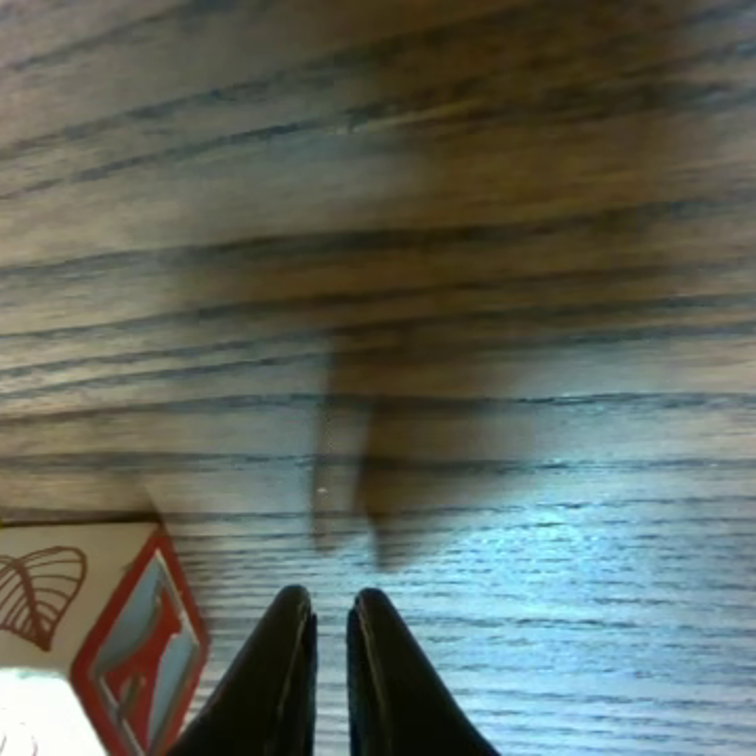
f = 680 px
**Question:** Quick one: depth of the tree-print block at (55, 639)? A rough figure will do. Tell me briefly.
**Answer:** Approximately 9 cm.

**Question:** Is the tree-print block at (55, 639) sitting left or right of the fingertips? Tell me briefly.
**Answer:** Left!

